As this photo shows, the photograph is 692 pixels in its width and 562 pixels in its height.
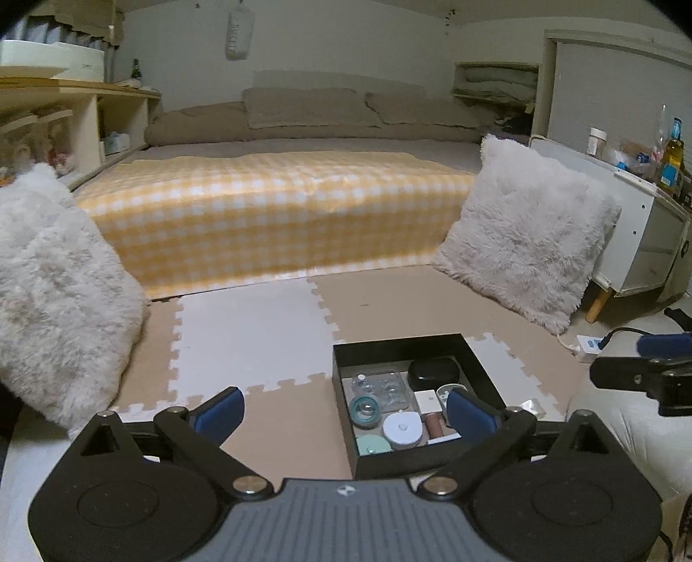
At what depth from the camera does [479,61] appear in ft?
4.964

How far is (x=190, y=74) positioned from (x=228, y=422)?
205.7cm

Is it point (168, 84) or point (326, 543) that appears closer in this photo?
point (326, 543)

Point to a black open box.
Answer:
(344, 359)

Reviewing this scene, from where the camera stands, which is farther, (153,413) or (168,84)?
(168,84)

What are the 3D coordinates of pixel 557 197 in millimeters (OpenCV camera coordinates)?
(440, -241, 528)

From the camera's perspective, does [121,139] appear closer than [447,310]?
No

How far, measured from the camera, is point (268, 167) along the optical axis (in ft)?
2.176

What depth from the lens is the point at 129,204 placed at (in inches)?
18.61

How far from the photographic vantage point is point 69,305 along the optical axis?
0.326 metres

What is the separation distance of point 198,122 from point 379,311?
1407 mm

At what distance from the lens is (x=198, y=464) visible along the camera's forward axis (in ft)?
0.215

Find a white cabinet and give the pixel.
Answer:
(649, 241)

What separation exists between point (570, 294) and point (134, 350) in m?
0.879

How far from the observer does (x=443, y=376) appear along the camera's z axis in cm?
44.9

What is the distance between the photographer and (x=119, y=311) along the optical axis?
1.416ft

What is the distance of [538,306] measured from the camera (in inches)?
23.76

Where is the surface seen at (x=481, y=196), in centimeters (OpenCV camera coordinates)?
(31.2, -27.2, 65.8)

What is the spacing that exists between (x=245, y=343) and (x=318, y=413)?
0.620ft
